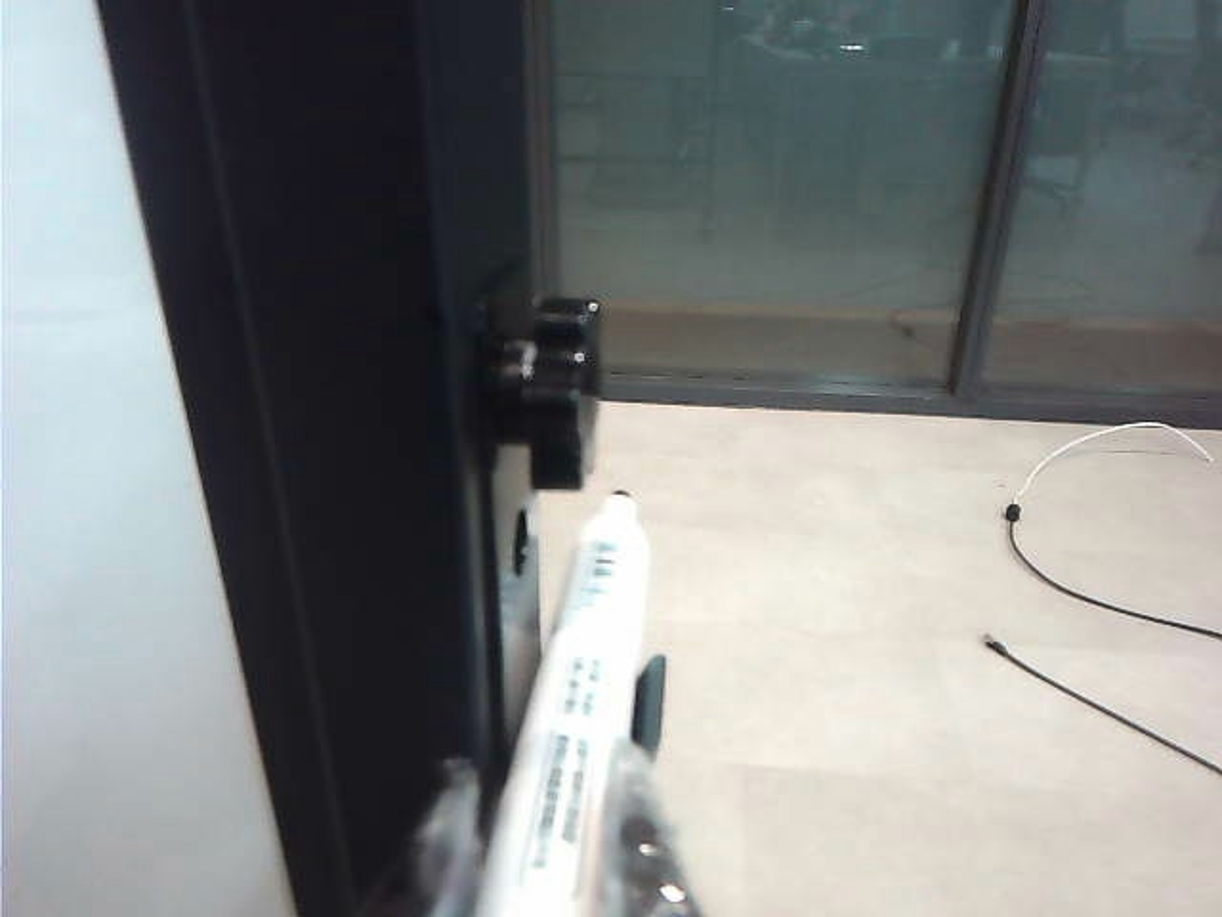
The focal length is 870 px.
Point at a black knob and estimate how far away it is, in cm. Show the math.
Location: (548, 383)
Edge pixels: (547, 300), (547, 488)
Size in the image = 488 - 300 = 188 px
True size ≈ 2.2 cm
Distance = focal length · true size / size in the image = 870 · 2.2 / 188 = 10.2 cm
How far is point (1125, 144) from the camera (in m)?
1.849
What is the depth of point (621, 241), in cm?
205.1
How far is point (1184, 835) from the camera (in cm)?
109.0
